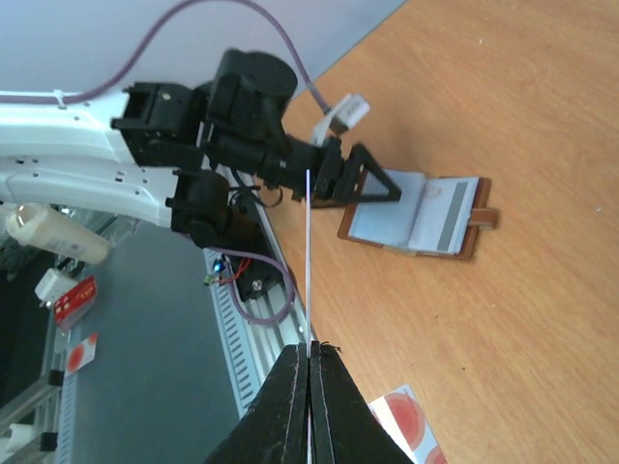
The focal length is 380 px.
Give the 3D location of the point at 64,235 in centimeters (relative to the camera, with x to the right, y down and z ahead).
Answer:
(-47.4, 1.2, 73.8)

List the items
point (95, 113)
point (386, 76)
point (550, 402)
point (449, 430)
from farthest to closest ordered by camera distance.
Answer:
point (386, 76) → point (95, 113) → point (449, 430) → point (550, 402)

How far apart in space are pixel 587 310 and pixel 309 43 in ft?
2.067

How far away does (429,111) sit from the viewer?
0.510 m

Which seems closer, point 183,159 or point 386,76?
point 183,159

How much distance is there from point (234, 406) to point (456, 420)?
26.4 centimetres

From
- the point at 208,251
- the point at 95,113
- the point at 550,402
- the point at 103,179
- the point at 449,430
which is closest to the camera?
the point at 550,402

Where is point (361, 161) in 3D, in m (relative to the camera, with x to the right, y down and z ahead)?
(0.055, -0.068, 0.385)

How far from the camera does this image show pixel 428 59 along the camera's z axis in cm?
55.5

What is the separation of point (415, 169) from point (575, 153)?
0.168 metres

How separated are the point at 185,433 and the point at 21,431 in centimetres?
42.7

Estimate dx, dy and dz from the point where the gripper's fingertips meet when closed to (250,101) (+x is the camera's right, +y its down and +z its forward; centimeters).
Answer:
(-5.0, -14.6, 23.7)

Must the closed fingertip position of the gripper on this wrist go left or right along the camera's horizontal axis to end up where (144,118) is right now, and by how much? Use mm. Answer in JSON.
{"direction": "left", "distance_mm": 150}

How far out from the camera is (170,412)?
521mm

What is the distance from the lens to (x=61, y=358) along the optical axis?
29.18 inches

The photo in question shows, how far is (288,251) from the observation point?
53.9 cm

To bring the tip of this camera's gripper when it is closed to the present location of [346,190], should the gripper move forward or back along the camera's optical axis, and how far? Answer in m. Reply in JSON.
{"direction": "forward", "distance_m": 0.284}

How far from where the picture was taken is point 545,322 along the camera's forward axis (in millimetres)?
330

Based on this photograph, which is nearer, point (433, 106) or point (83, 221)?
point (433, 106)

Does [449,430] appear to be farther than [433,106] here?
No

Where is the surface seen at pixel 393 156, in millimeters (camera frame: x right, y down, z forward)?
(116, -98, 511)

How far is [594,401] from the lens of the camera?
0.290m

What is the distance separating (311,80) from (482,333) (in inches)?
23.46

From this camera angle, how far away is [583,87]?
0.406m

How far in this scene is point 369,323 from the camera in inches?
16.61

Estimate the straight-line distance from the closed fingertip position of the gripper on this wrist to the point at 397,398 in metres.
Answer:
0.317

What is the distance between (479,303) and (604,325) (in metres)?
0.098
